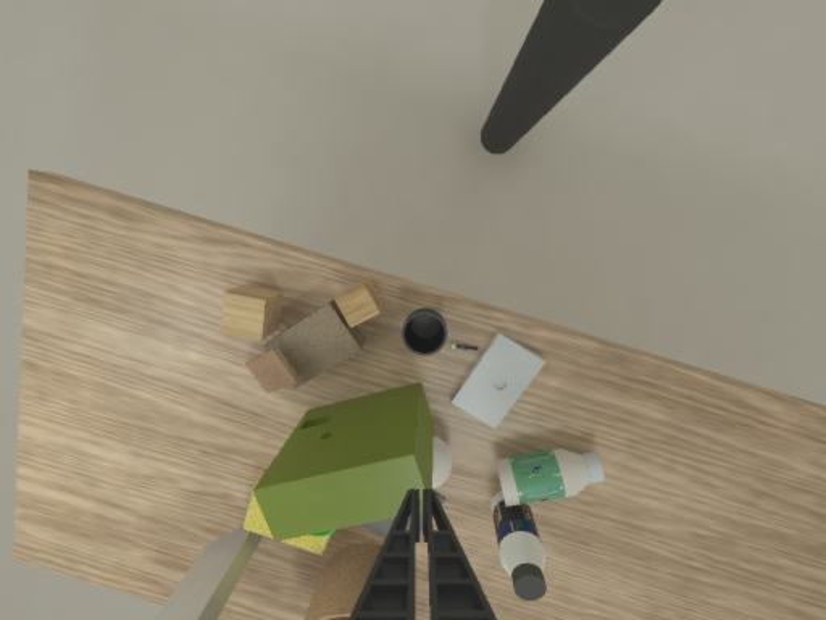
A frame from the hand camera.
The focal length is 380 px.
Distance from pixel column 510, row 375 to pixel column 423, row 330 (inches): 4
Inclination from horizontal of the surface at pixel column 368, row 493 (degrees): 0
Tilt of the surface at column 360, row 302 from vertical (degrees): 89
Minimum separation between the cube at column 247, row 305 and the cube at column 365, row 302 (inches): 3
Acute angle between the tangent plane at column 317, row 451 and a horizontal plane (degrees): 90
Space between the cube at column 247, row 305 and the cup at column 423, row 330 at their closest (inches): 5
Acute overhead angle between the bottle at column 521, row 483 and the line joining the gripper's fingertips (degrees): 13
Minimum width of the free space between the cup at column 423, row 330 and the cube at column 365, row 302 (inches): 1
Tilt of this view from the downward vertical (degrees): 14
